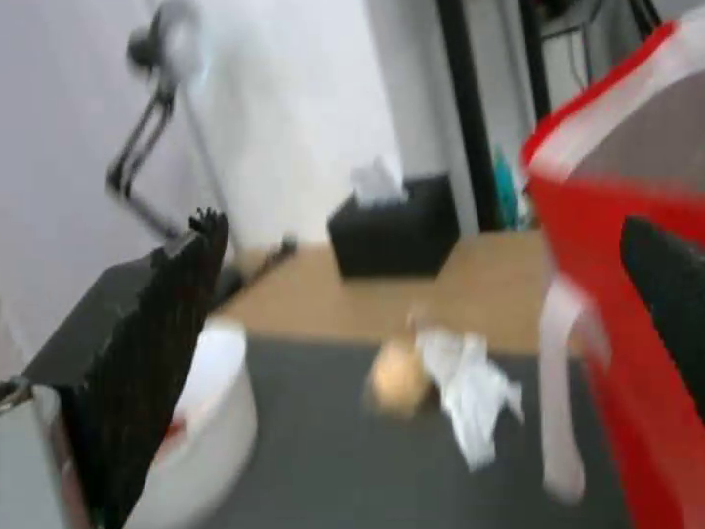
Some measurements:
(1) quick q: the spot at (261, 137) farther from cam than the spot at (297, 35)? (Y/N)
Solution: Y
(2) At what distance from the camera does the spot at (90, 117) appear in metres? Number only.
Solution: 1.075
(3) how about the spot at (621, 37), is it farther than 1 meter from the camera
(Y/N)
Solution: Y
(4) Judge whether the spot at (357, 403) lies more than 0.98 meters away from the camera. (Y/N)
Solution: N
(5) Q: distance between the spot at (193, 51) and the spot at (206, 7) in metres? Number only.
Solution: 0.172
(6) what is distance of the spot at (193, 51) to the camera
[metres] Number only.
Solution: 0.860
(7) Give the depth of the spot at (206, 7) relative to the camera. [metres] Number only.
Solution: 0.988
